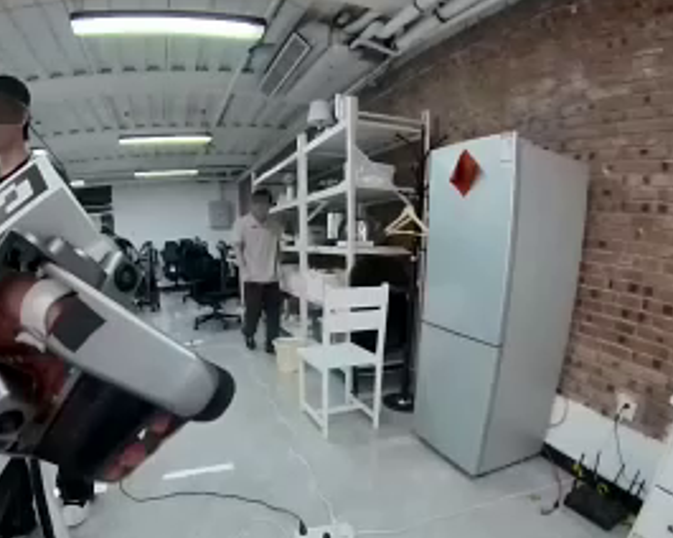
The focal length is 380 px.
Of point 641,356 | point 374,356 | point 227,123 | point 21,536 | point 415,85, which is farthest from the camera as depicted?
point 227,123

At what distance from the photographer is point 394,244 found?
108.82 inches

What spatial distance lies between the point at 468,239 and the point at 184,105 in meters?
4.518

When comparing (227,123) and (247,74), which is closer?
(247,74)

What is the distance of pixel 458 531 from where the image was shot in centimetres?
127.5

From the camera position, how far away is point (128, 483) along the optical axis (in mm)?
1488

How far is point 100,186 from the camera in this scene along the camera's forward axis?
206.85 inches

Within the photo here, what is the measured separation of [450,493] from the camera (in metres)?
1.536

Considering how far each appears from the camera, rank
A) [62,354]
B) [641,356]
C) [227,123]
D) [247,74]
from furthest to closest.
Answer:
[227,123], [247,74], [641,356], [62,354]

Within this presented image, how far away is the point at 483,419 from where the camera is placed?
1627 mm

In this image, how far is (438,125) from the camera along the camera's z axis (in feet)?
9.417

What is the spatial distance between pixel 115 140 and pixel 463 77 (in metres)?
4.952

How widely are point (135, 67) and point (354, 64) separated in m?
2.234

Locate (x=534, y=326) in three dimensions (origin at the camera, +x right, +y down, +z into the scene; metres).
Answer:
(0.911, 0.225, 1.673)

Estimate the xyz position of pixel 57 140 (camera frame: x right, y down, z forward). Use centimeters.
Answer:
(-402.7, -213.9, 503.9)

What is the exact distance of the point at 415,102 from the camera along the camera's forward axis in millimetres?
3131

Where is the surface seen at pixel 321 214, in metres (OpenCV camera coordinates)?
(-0.138, -0.509, 3.659)

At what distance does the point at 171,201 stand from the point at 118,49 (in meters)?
2.563

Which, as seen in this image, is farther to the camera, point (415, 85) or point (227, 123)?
point (227, 123)

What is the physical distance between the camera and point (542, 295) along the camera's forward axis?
167.0 centimetres

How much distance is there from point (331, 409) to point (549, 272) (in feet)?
4.730

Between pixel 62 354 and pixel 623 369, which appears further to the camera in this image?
pixel 623 369

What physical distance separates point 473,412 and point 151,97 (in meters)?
4.925
